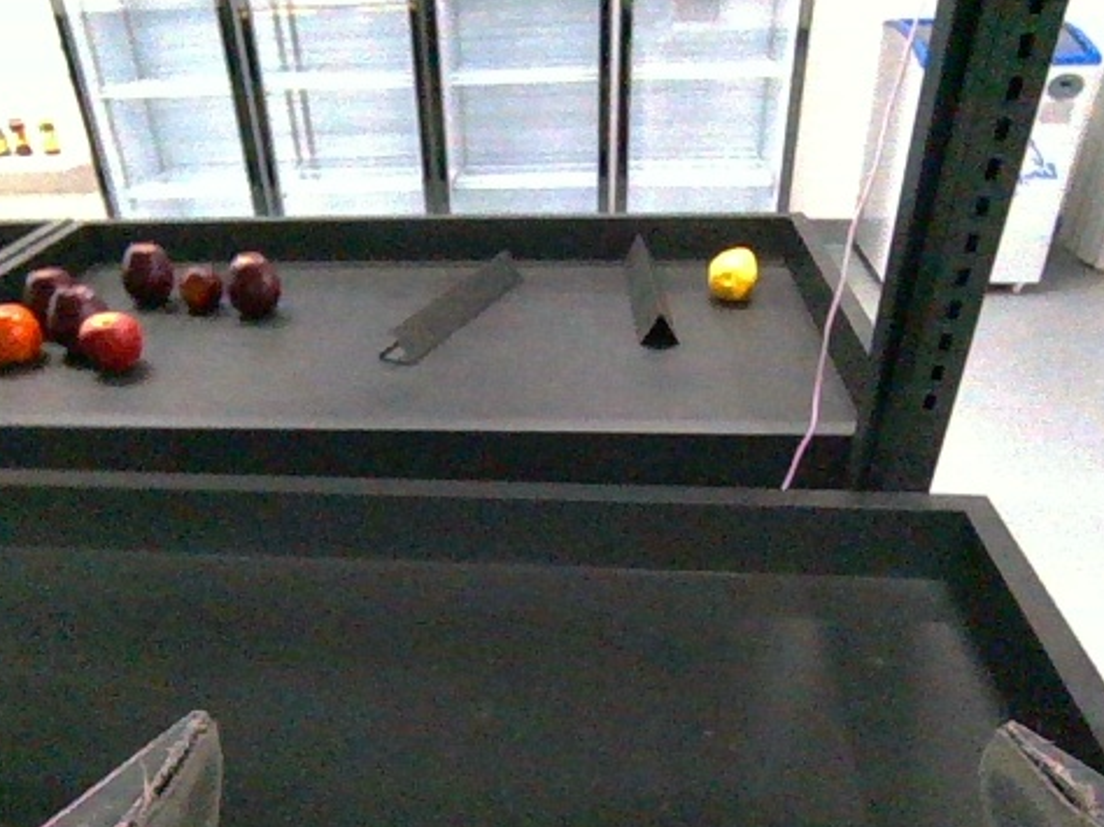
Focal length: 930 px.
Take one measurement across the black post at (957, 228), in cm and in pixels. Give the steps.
Actual size: about 7.1 cm
Edges: (899, 211), (997, 240)
Size in pixels = sqrt((997 - 899)^2 + (240 - 211)^2) = 102 px
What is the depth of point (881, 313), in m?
0.726
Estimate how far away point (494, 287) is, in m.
1.356
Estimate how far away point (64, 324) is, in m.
1.225
